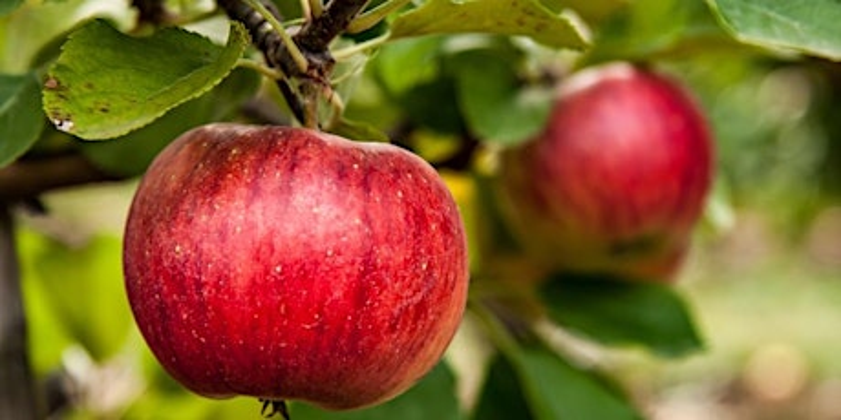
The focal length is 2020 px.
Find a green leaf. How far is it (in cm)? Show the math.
Pixel: (132, 77)
Edge pixels: (44, 99), (247, 42)
Size in the image = √((247 - 44)² + (99 - 42)²) = 211 px
True size ≈ 4.7 cm
Depth = focal length × true size / size in the image = 2020 × 4.7 / 211 = 45.0 cm
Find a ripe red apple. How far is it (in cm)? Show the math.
Pixel: (293, 263)
Edge pixels: (125, 238), (465, 293)
Size in the image = √((465 - 125)² + (293 - 238)²) = 344 px
True size ≈ 7.6 cm
Depth = focal length × true size / size in the image = 2020 × 7.6 / 344 = 44.6 cm
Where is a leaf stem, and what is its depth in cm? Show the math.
Pixel: (361, 46)
Edge pixels: (333, 57), (390, 35)
Size in the image = √((390 - 333)² + (57 - 35)²) = 61 px
True size ≈ 1.5 cm
Depth = focal length × true size / size in the image = 2020 × 1.5 / 61 = 49.7 cm
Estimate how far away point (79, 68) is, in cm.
45.2
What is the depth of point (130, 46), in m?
0.461
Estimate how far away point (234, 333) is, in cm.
44.6
